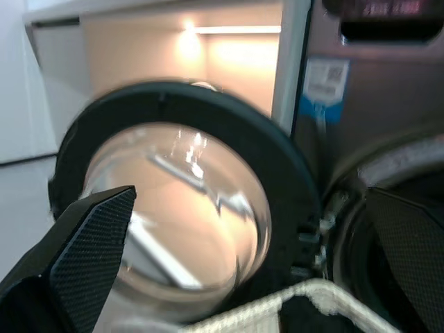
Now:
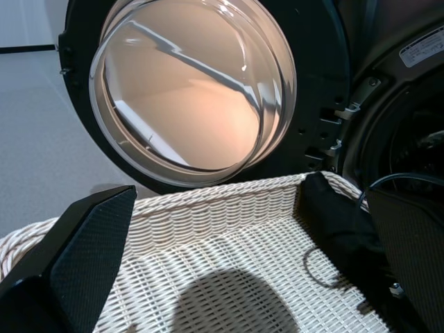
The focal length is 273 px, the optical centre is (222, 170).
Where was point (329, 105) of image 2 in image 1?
[304, 224]
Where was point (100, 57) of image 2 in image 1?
hidden
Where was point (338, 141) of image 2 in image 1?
[323, 249]
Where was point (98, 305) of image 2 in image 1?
on the gripper
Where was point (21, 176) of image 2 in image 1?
hidden
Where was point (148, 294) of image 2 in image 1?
out of view
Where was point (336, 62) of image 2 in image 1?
[301, 187]
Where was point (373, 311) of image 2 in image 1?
out of view
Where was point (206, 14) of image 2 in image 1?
[175, 162]
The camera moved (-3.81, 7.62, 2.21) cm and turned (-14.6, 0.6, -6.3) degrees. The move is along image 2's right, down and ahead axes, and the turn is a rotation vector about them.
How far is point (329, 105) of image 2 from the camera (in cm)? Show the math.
In image 1: (304, 224)
Lens distortion: small
With the camera's turn undone = (304, 224) rotated by (14.6, -0.6, 6.3) degrees = (297, 162)
Disparity in y = 162 − 105 = 57 px
Pixels from centre = 162 − 170 = -8 px
Depth = (focal length × move down − pixels from centre × move ahead) / disparity = (273 × 7.62 − (-8) × 2.21) / 57 = (2080.26 − (-17.68)) / 57 = 2097.94 / 57 = 36.8 cm
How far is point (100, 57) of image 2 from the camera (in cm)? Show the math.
In image 1: hidden, so can't triangulate
Estimated depth ≈ 33.0 cm
